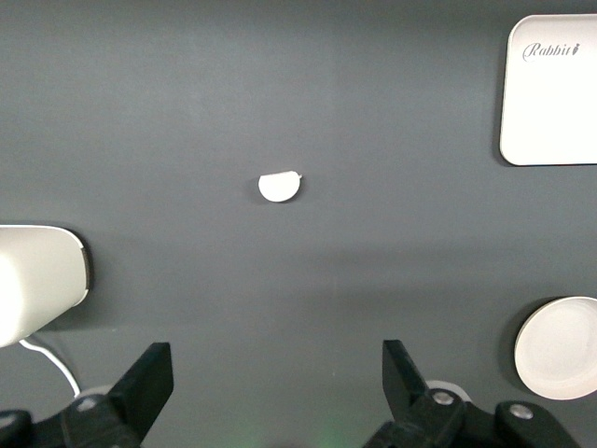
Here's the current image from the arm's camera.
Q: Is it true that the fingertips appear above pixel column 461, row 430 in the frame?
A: yes
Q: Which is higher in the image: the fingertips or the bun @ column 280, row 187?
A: the bun @ column 280, row 187
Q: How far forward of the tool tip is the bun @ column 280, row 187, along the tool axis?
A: about 39.6cm
